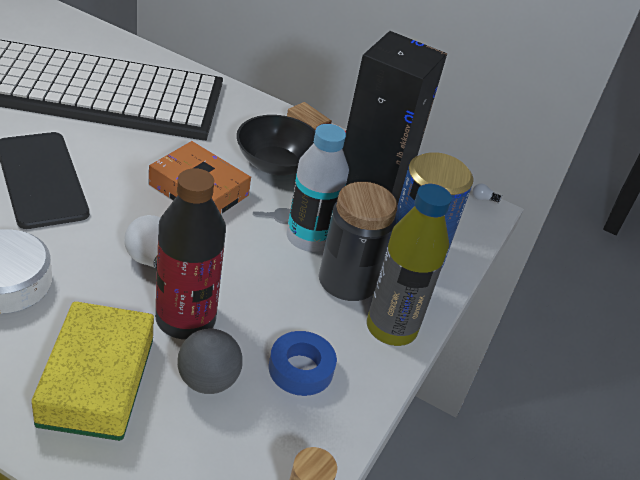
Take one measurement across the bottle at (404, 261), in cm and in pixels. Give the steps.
True size ≈ 5.1 cm
Opposite edges: (385, 255), (439, 273)
Apparent size = √((439 − 385)² + (273 − 255)²) = 57 px
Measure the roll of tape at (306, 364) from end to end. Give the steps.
True size ≈ 5.9 cm
Opposite edges: (270, 355), (333, 371)
Apparent size = √((333 − 270)² + (371 − 355)²) = 65 px
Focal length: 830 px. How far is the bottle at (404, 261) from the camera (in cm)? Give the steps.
Distance from the camera = focal length × true size ÷ apparent size = 830 × 5.1 ÷ 57 = 74.3 cm
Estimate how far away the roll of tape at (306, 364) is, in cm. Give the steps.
Distance from the camera = focal length × true size ÷ apparent size = 830 × 5.9 ÷ 65 = 75.3 cm
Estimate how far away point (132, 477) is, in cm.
66.5
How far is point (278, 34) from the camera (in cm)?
149.3
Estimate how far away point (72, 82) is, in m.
1.03
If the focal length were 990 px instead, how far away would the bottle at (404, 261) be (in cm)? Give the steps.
Distance from the camera = focal length × true size ÷ apparent size = 990 × 5.1 ÷ 57 = 88.6 cm
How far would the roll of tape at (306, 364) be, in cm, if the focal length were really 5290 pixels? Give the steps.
Distance from the camera = focal length × true size ÷ apparent size = 5290 × 5.9 ÷ 65 = 480.2 cm
